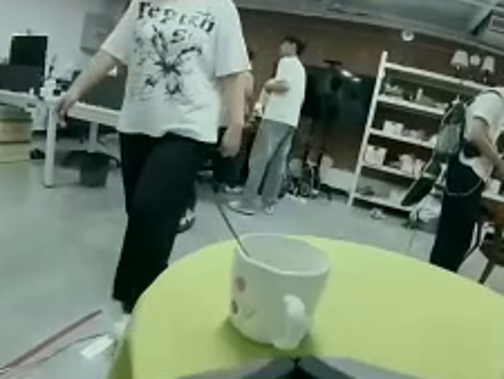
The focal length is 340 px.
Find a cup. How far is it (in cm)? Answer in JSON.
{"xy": [276, 290], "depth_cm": 30.7}
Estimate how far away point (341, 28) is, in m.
4.374
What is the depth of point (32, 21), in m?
3.797
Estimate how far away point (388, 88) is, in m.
4.073
